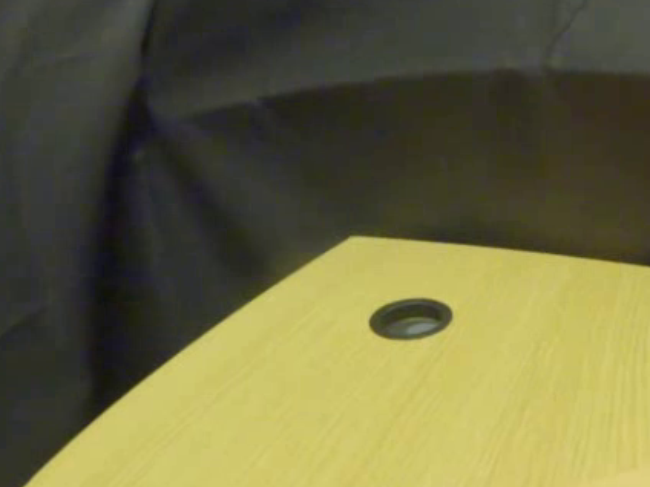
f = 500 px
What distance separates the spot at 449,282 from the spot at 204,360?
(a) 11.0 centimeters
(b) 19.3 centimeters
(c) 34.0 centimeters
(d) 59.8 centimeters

(b) 19.3 centimeters

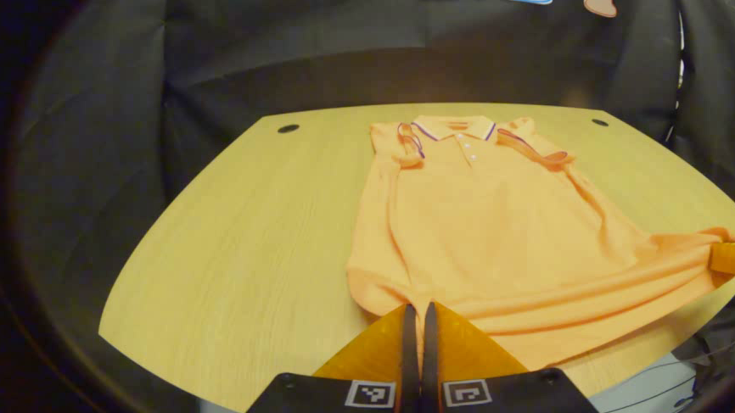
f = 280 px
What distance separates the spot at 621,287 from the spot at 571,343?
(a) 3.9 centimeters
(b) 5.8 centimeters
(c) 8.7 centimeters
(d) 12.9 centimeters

(c) 8.7 centimeters

